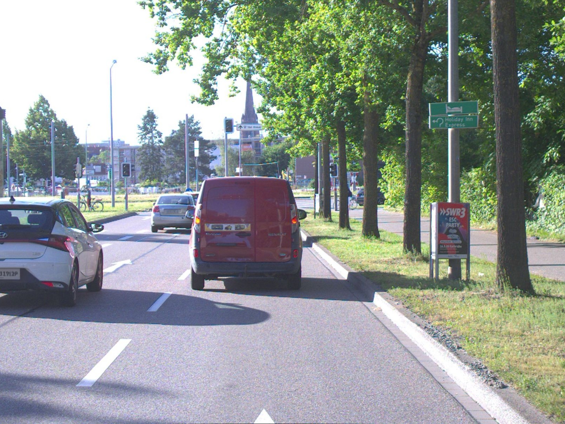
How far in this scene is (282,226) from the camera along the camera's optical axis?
1806 cm

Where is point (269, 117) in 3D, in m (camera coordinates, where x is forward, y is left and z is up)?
(65.86, 0.69, 5.10)

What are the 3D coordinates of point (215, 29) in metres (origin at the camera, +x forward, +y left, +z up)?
(32.31, 1.78, 4.85)

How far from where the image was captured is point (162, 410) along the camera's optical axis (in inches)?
339

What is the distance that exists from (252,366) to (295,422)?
2474 mm

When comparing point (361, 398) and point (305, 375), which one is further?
point (305, 375)

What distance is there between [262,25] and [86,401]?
81.6 ft

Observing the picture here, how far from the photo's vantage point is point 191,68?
3247cm

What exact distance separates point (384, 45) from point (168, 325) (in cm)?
1241

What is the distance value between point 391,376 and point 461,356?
615 mm

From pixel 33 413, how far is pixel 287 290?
10967 mm

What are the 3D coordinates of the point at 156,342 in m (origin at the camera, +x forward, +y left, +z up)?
(12.33, 1.29, -1.32)

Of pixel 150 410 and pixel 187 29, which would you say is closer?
pixel 150 410

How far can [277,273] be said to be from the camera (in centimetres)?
1806

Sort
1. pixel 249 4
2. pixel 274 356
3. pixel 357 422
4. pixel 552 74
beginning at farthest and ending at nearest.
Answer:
pixel 249 4 > pixel 552 74 > pixel 274 356 > pixel 357 422

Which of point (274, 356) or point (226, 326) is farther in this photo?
point (226, 326)

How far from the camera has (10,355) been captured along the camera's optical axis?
37.0 ft

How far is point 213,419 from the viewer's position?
26.9ft

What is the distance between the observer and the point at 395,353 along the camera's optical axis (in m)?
11.5

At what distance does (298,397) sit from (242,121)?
70.2m

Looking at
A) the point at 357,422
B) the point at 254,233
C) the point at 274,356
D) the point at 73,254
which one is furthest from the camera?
the point at 254,233

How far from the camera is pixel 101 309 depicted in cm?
1577

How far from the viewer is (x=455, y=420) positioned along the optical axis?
27.0 ft
